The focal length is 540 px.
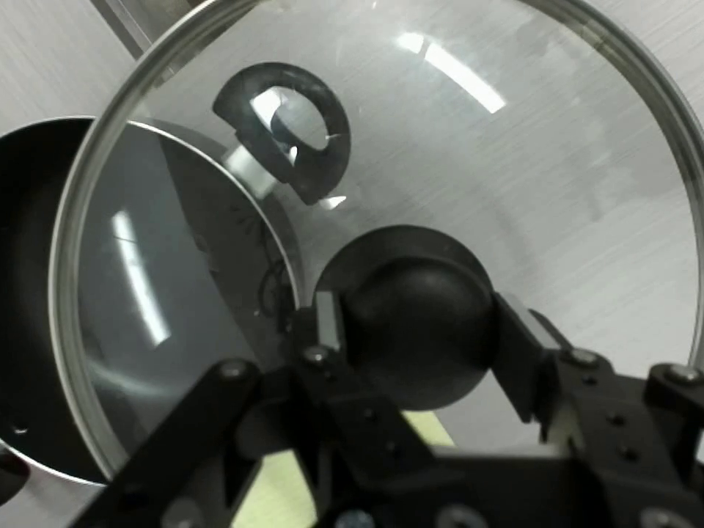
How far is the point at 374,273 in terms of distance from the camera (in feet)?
0.522

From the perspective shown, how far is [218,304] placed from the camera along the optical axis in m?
0.212

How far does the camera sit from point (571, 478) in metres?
0.095

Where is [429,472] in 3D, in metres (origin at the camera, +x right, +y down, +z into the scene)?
(0.012, 0.032, 0.084)

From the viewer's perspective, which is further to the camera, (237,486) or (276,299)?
(276,299)

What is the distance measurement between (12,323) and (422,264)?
14.60 inches

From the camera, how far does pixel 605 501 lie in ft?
0.261

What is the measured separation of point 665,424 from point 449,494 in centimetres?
6.7

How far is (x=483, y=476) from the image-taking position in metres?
0.093

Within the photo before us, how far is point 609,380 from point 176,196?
0.161 metres

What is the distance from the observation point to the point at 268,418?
0.113 metres

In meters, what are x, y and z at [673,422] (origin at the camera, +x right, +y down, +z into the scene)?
(0.068, 0.034, 0.120)

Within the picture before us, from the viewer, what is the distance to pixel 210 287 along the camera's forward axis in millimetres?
211

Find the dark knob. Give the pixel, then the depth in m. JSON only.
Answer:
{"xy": [422, 351], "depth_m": 0.156}

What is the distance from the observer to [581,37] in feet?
0.712

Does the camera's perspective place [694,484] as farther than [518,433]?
No

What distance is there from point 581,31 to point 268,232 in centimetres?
14.1

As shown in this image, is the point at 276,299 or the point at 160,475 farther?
the point at 276,299
